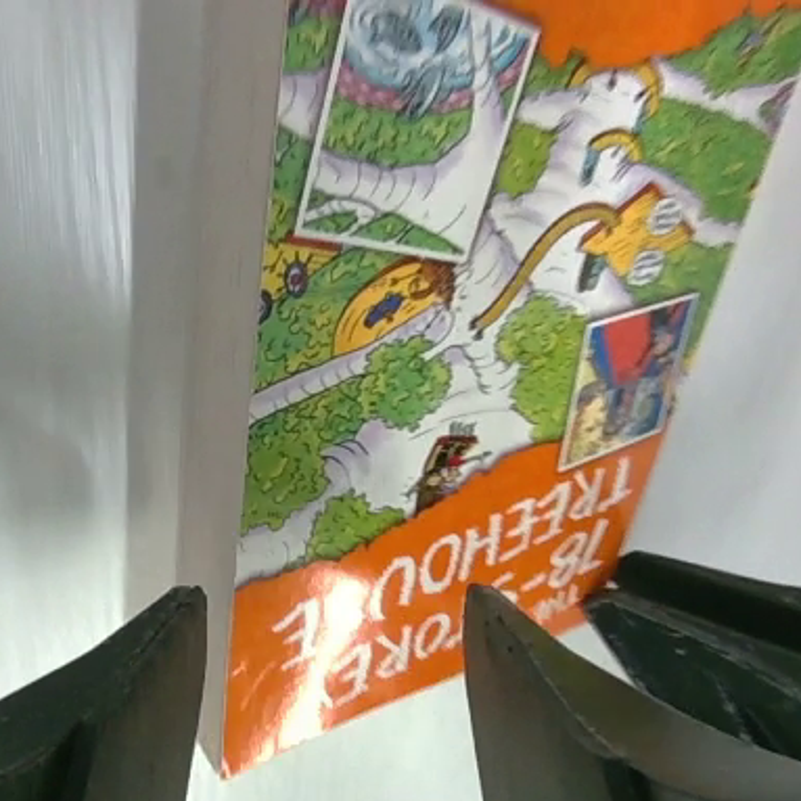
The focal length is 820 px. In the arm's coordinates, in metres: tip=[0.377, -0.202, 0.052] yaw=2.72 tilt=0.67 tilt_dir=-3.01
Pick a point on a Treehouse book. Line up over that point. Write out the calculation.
Treehouse book: at (513, 189)
Where the gripper would land: (298, 577)
Error right in the image ≈ 0.044 m
Error up in the image ≈ 0.067 m
Image right, in the arm's axes = (cos(yaw), sin(yaw)) = (cos(2.72), sin(2.72)) = (-0.912, 0.409)
Image up, in the arm's axes = (-sin(yaw), cos(yaw)) = (-0.409, -0.912)
Move = error right × image right + error up × image up = 0.044 × (-0.912, 0.409) + 0.067 × (-0.409, -0.912) = (-0.068, -0.043) m
New position = tip + move = (0.377, -0.202) + (-0.068, -0.043) = (0.309, -0.245) m
Length of the move = √((-0.068)² + (-0.043)²) = 0.080 m
Lined up already (within 0.02 m)? 0.080 ≥ 0.02, so no
